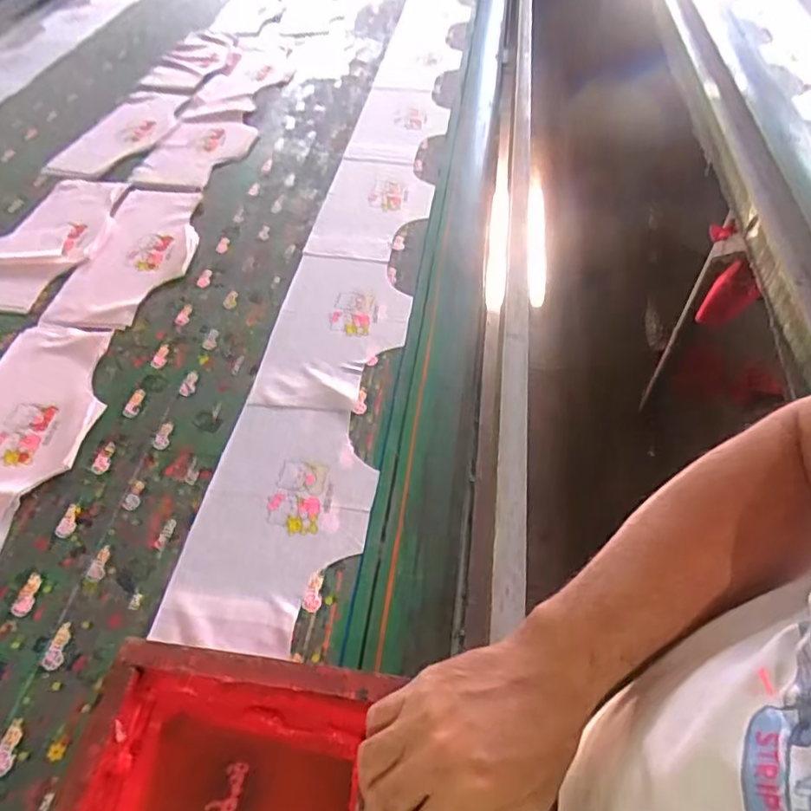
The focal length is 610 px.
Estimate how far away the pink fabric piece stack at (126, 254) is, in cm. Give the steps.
Edge pixels: (40, 321), (200, 195)
True span: about 28.9 cm
Span in the image = sqrt((200 - 40)^2 + (321 - 195)^2) = 204 px
Distance = focal length * true span / span in the image = 610 * 28.9 / 204 = 86.4 cm
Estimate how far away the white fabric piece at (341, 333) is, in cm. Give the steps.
Edge pixels: (366, 261), (312, 408)
True span: about 19.8 cm
Span in the image = sqrt((366 - 312)^2 + (408 - 261)^2) = 157 px
Distance = focal length * true span / span in the image = 610 * 19.8 / 157 = 76.9 cm
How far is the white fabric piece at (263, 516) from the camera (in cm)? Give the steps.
Edge pixels: (328, 411), (230, 651)
True span: about 25.0 cm
Span in the image = sqrt((328 - 230)^2 + (651 - 411)^2) = 259 px
Distance = focal length * true span / span in the image = 610 * 25.0 / 259 = 58.9 cm
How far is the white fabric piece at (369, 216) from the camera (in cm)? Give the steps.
Edge pixels: (304, 251), (434, 187)
True span: about 22.5 cm
Span in the image = sqrt((434 - 304)^2 + (251 - 187)^2) = 145 px
Distance = focal length * true span / span in the image = 610 * 22.5 / 145 = 94.7 cm
